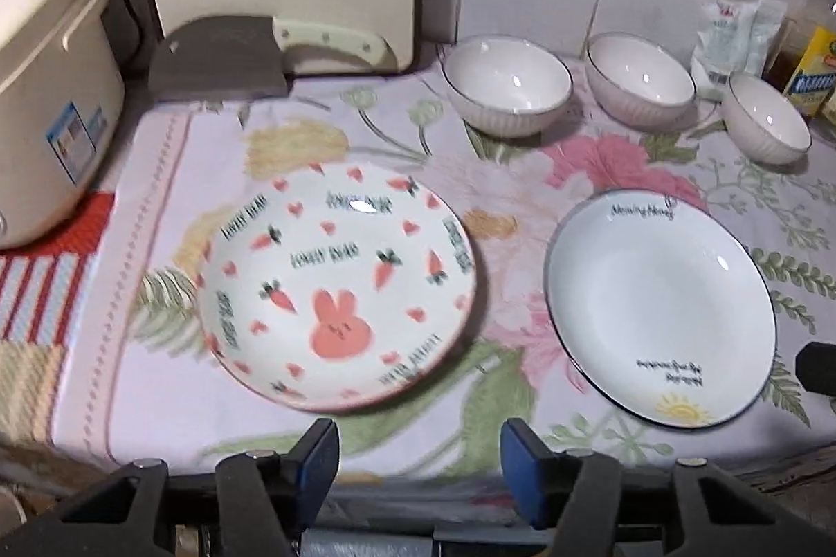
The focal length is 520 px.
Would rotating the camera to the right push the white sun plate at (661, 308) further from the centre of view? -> no
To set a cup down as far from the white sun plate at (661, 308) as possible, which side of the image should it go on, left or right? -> left
